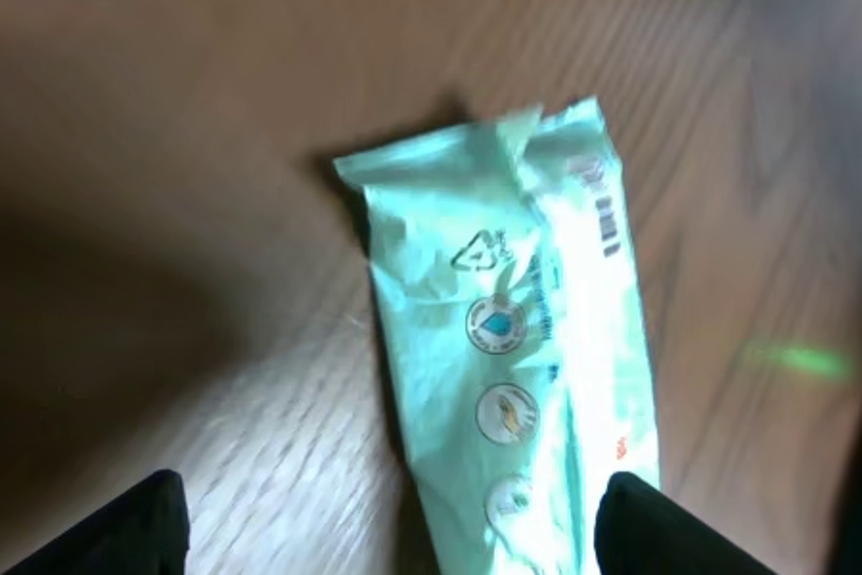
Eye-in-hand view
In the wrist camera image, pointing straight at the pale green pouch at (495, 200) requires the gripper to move up.
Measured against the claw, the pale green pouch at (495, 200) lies right.
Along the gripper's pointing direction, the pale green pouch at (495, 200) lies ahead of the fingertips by 6 cm.
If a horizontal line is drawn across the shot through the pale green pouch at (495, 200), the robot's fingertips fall below it.
